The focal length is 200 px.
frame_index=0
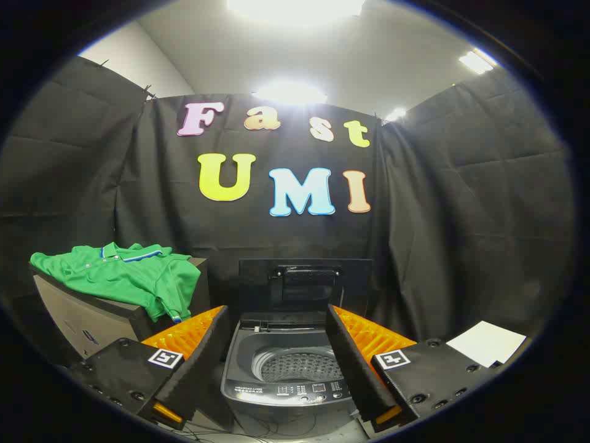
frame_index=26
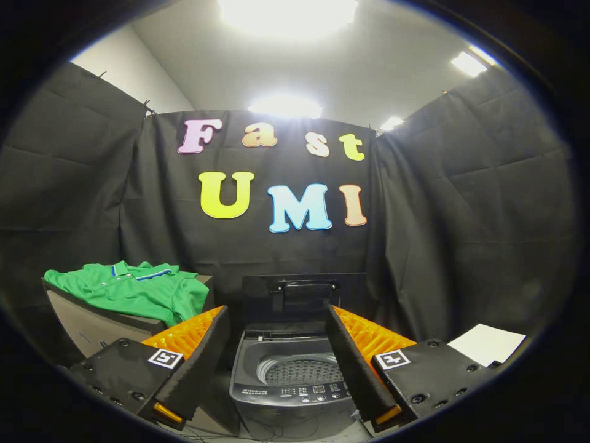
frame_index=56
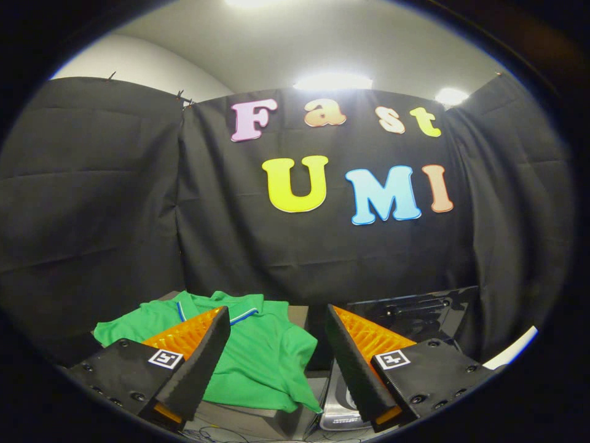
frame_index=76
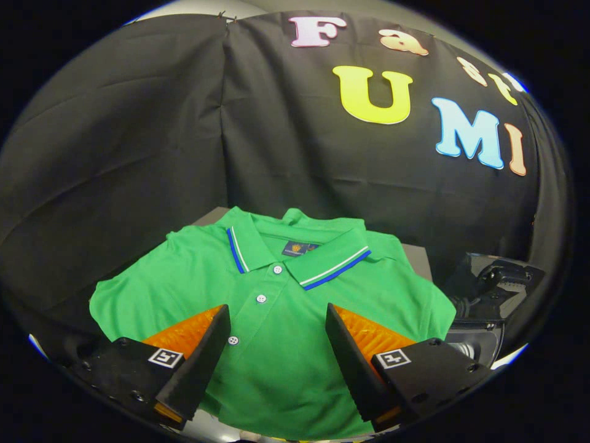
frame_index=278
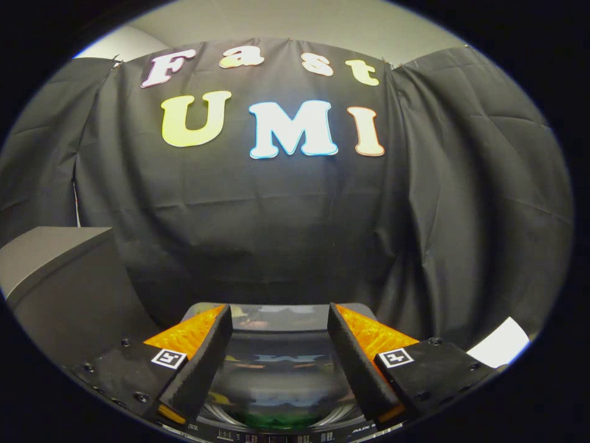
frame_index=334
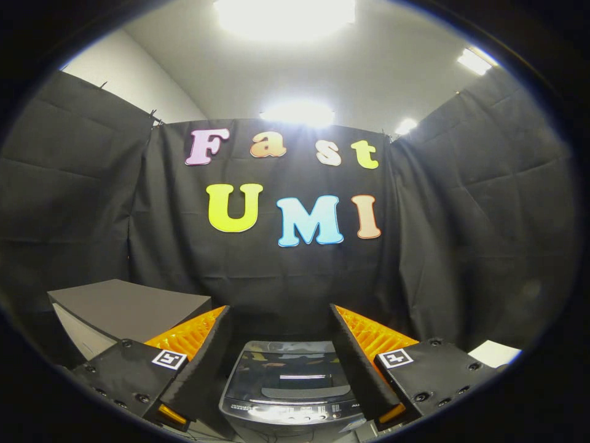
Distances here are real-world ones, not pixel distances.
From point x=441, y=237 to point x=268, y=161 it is 114.8 cm.
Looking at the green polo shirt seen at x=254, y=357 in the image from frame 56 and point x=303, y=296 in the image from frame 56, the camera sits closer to the green polo shirt seen at x=254, y=357 in the image from frame 56.
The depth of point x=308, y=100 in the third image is 104.1 cm.
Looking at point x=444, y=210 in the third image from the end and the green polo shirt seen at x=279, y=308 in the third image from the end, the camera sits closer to the green polo shirt seen at x=279, y=308 in the third image from the end.
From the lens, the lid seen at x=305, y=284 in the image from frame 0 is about 49.4 cm away.
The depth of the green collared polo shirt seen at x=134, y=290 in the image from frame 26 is 26.3 cm.
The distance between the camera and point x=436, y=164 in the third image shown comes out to 92.1 cm.
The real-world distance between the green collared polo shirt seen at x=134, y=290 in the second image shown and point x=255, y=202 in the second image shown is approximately 91.8 cm.
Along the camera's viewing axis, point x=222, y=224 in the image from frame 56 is 95.8 cm out.
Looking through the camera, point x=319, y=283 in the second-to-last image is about 89.8 cm away.
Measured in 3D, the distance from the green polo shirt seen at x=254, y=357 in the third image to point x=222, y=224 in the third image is 82.8 cm.
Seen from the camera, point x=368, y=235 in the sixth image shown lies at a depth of 116.1 cm.
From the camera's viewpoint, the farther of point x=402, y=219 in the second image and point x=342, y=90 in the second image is point x=342, y=90 in the second image.
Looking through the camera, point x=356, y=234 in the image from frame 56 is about 93.3 cm away.
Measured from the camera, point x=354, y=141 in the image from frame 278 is 83.4 cm away.
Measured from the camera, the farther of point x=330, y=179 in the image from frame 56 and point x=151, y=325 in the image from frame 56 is point x=330, y=179 in the image from frame 56.
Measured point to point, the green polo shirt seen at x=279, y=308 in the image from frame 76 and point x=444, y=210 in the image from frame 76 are 85.2 cm apart.
